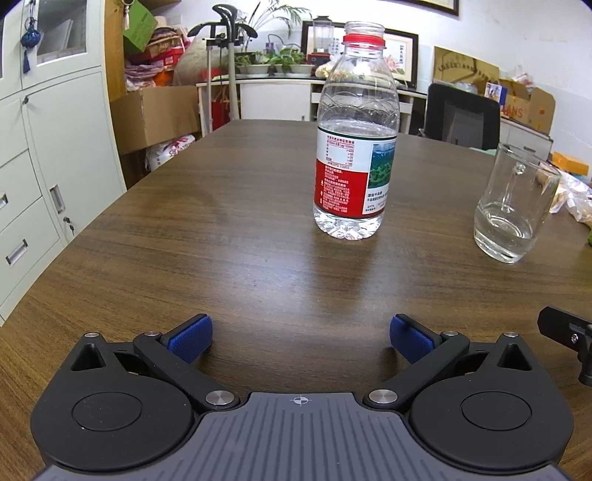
Camera-to-surface at (527, 221) range? Tell me briefly.
Maybe 17.5 cm.
Measure the straight-line distance from the surface at (93, 177) to the surface at (311, 33). Tell me briefly.
Straight line: 169.7 cm.
camera to the surface at (479, 73) distance pls
Tell me briefly.
149.3 cm from the camera.
The surface at (479, 73) and the surface at (317, 89): distance? Tell me briefly.
About 135.8 cm, straight-line.
Which one is closer up, the surface at (139, 187) or the surface at (435, 108)? Answer in a sentence.
The surface at (139, 187) is in front.
